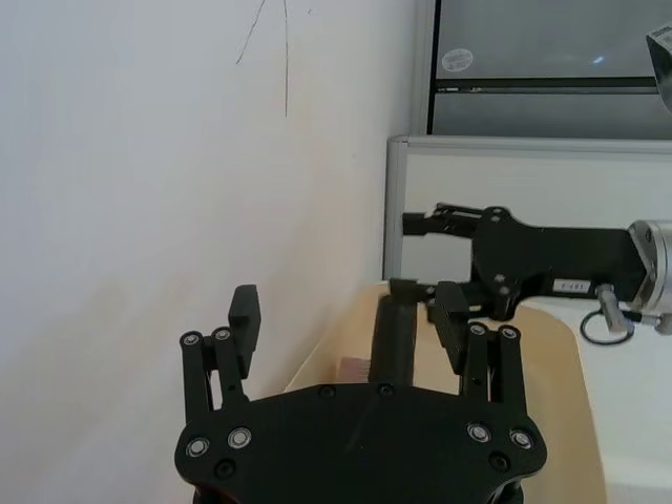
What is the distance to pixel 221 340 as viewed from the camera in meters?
0.154

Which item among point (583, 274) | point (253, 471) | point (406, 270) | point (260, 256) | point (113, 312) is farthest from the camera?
point (406, 270)

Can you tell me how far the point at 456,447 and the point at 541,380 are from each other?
42.2 centimetres

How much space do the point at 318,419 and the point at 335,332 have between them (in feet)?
1.162

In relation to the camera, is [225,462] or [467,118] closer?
[225,462]

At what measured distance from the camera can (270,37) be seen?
11.99 inches

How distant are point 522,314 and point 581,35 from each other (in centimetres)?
84.3

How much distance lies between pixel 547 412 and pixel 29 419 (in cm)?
43.8

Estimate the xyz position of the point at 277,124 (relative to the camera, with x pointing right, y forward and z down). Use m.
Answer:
(-0.047, 0.336, -0.105)

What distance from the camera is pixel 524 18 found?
986mm

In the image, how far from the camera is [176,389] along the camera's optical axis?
0.812 ft

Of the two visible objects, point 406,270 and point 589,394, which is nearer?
point 589,394

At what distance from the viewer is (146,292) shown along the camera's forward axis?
8.43 inches

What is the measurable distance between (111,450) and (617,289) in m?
0.295

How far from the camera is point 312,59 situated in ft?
1.285

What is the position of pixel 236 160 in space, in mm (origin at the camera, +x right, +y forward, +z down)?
(-67, 283, -64)

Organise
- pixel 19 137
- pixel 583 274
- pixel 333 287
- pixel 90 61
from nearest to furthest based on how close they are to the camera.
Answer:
1. pixel 19 137
2. pixel 90 61
3. pixel 583 274
4. pixel 333 287

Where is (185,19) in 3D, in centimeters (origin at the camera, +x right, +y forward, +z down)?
(-7.8, 21.3, -12.2)

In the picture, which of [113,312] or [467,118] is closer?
[113,312]

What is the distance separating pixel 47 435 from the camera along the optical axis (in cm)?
16.9

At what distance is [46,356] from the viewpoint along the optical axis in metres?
0.165

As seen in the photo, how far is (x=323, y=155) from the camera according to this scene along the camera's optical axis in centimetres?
45.8

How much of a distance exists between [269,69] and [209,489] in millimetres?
288
